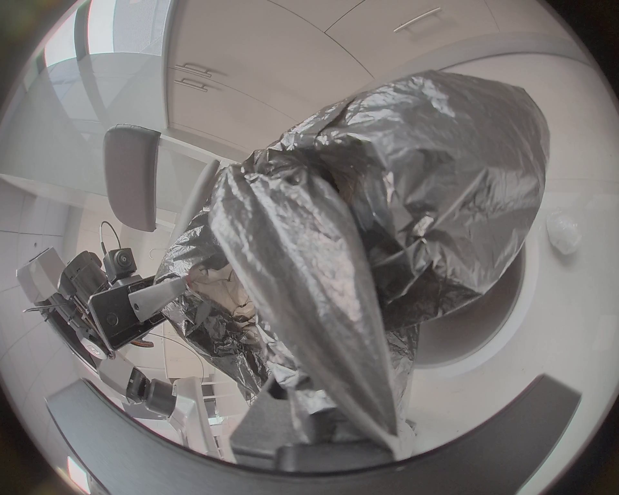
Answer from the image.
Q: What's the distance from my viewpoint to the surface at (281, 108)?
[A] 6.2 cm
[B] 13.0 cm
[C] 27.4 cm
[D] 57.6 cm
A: [D] 57.6 cm
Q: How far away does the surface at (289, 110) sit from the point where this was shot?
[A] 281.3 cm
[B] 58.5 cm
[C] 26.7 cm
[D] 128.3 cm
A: [B] 58.5 cm
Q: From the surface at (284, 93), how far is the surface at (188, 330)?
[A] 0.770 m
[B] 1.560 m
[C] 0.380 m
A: [A] 0.770 m
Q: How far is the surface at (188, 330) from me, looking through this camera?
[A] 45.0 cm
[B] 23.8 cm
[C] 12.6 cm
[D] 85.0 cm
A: [C] 12.6 cm
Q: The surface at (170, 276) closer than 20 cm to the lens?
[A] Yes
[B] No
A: [A] Yes
